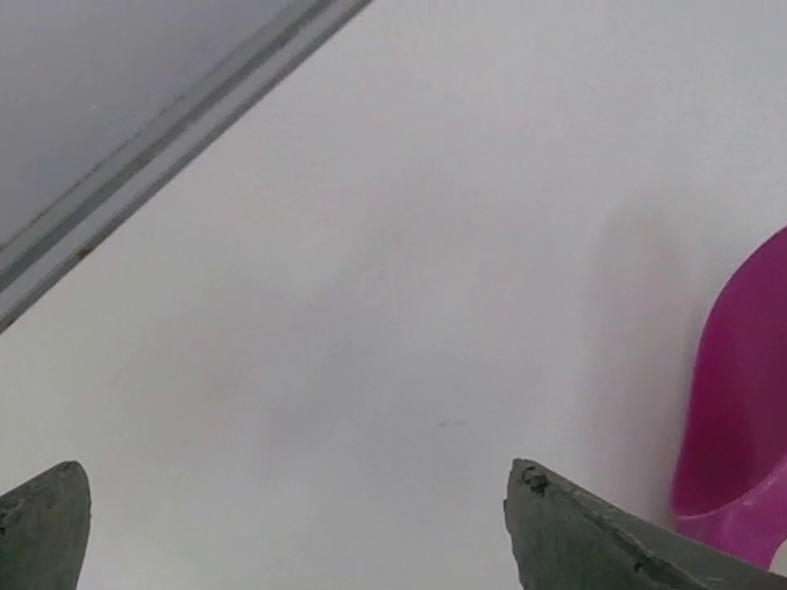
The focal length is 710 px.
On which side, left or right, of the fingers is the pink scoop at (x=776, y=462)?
For the pink scoop at (x=776, y=462), it's right.
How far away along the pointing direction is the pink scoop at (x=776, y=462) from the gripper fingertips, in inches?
1.5 inches from the fingertips.
